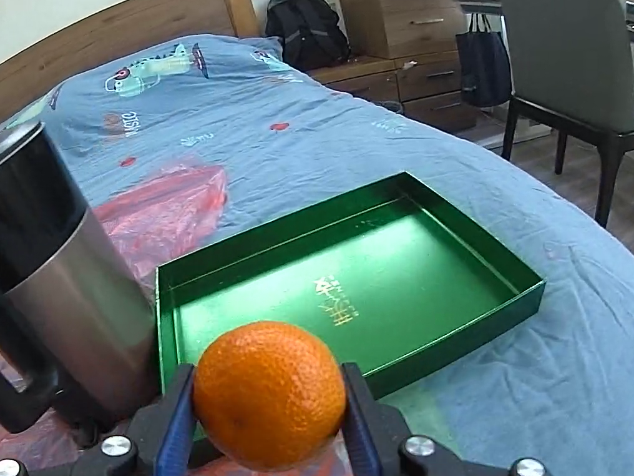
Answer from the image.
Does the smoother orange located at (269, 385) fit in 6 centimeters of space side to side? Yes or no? yes
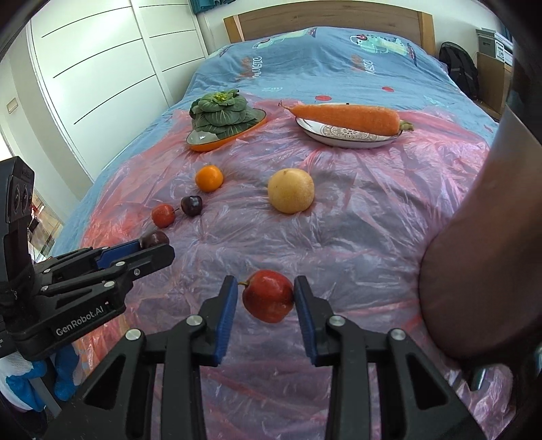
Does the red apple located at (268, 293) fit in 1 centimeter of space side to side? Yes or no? no
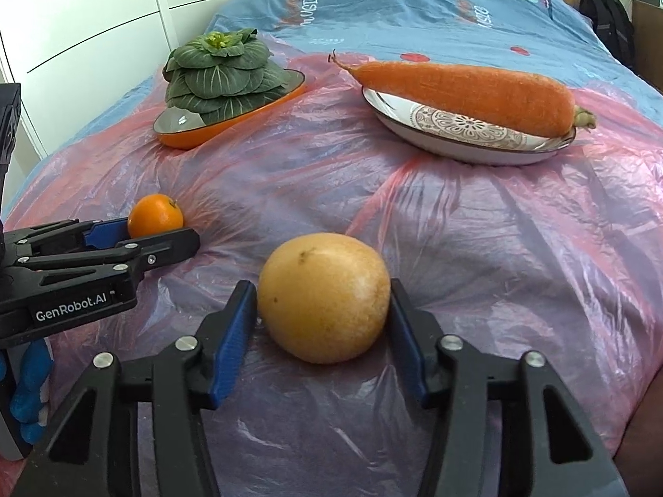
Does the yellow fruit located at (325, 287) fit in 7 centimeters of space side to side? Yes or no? yes
